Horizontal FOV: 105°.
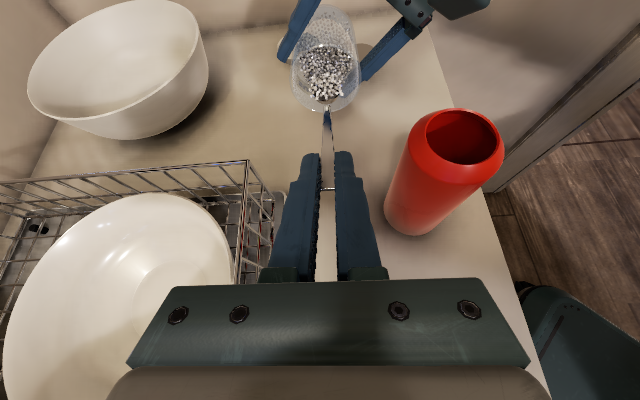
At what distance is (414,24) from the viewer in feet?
0.679

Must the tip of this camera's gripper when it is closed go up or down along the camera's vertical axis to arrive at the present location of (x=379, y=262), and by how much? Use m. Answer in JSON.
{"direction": "down", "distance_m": 0.045}

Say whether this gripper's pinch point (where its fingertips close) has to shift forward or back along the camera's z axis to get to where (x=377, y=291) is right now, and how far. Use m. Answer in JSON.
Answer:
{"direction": "back", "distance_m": 0.107}

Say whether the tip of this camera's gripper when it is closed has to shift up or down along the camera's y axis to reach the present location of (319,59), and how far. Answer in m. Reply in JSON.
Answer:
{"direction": "up", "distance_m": 0.143}

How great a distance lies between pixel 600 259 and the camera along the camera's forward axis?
1085 millimetres

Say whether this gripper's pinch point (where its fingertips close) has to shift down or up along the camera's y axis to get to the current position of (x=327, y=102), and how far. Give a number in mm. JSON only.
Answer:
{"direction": "up", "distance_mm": 60}

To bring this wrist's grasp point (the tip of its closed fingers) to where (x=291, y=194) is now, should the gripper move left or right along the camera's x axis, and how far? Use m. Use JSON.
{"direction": "left", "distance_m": 0.019}

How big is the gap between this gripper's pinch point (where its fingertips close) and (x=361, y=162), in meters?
0.190

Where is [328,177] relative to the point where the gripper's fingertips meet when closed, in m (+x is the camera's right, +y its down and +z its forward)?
(0.001, 0.009, -0.001)

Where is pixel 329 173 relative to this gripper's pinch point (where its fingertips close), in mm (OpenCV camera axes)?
(1, 7, 1)

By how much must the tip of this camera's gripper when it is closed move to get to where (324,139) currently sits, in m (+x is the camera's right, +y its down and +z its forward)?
(-0.002, -0.022, 0.022)

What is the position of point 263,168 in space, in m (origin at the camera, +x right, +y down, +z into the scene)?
(-0.083, -0.046, 0.358)

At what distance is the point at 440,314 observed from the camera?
5.4cm

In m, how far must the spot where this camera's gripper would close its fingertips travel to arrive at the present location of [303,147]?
0.209

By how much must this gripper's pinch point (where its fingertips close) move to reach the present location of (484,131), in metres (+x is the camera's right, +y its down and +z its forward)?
(0.124, -0.029, 0.026)

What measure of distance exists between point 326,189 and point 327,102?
9.5 cm

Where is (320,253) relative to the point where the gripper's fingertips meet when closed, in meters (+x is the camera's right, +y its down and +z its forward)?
(-0.005, 0.090, 0.135)

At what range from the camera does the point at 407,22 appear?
0.221 m
